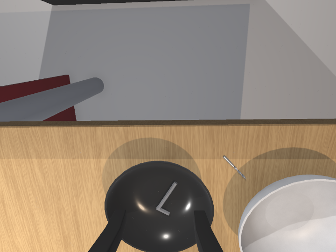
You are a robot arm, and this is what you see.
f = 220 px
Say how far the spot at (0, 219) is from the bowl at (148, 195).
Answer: roughly 291 mm
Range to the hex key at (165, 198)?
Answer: roughly 361 mm
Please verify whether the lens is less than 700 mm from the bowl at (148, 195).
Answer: yes
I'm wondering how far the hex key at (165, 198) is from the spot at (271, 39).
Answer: roughly 1071 mm
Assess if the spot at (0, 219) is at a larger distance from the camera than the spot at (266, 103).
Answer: no
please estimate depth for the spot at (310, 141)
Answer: roughly 329 mm
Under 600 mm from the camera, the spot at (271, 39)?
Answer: no
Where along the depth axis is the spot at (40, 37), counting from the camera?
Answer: roughly 1151 mm
